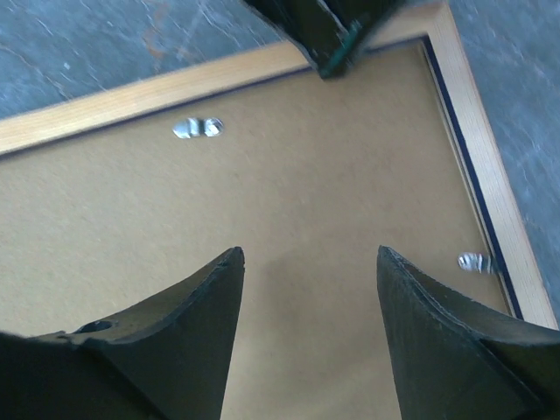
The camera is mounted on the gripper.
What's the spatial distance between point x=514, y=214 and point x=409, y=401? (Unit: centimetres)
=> about 12.0 centimetres
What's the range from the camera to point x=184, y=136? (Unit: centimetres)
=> about 19.2 centimetres
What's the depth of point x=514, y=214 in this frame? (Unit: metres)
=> about 0.174 metres
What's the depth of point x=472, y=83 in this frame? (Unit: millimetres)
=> about 179 millimetres
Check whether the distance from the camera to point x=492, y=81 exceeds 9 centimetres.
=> yes
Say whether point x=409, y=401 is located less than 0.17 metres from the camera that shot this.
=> yes
